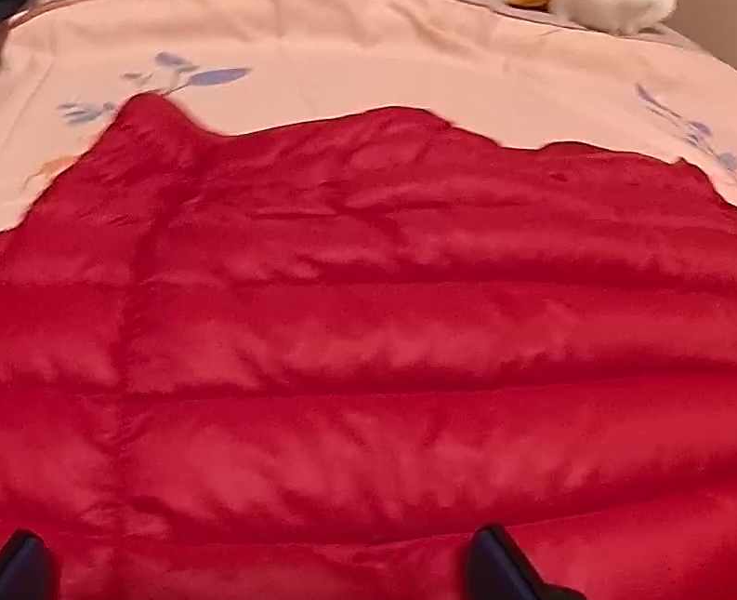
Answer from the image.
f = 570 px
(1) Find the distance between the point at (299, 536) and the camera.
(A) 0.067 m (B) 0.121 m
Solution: B
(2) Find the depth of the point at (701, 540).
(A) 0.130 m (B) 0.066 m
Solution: A
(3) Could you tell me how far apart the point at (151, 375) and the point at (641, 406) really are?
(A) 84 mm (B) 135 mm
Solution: B
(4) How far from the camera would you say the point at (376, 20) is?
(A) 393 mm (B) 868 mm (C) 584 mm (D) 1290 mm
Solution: C
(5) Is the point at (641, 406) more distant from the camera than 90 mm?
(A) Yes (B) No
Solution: A
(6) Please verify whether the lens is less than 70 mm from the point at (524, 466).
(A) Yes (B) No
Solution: B
